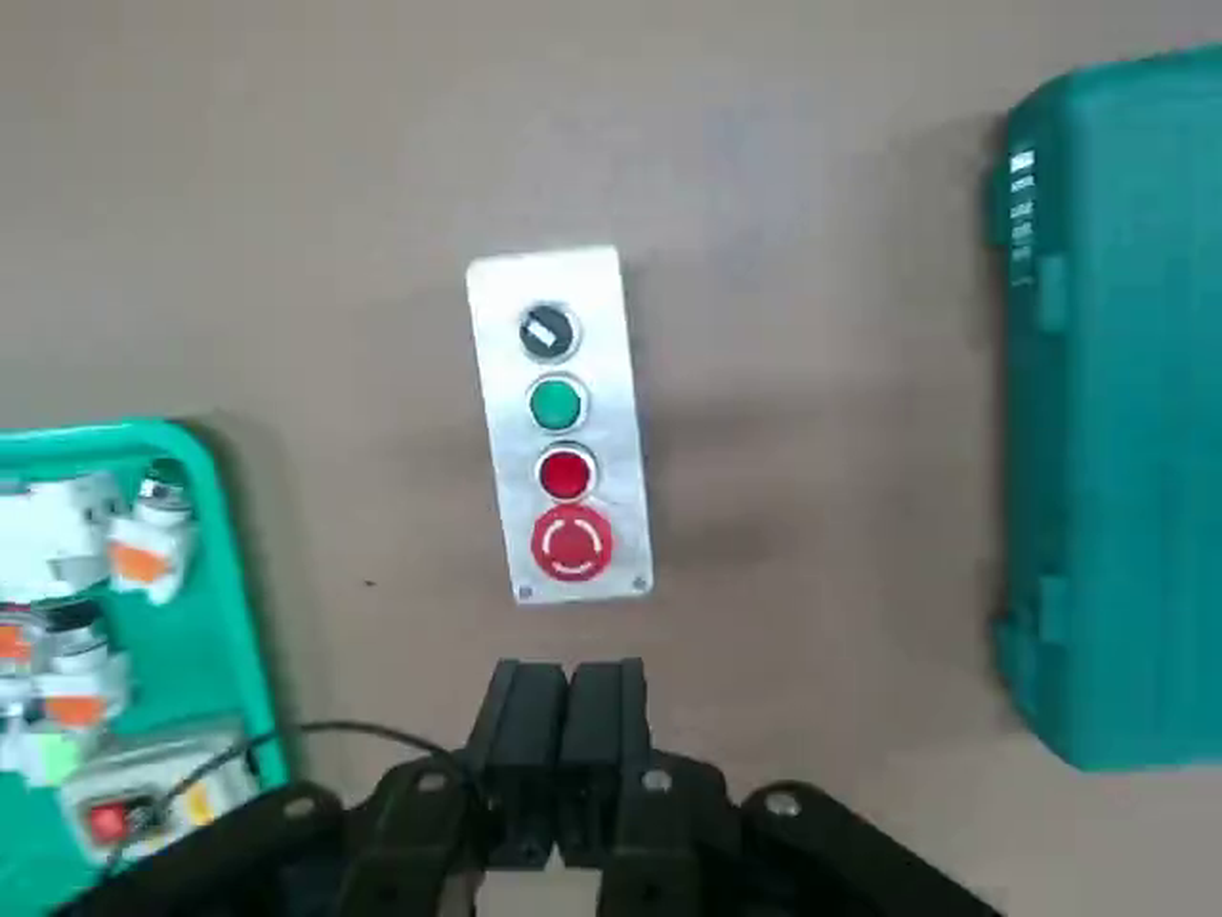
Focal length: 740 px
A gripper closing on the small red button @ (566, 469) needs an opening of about one inch.
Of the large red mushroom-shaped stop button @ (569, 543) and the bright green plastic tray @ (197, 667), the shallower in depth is the large red mushroom-shaped stop button.
